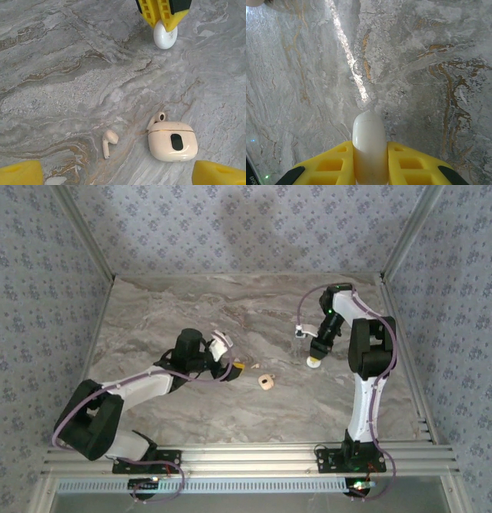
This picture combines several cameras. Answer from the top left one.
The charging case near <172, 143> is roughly 2 inches across.
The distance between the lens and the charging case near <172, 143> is 8 inches.
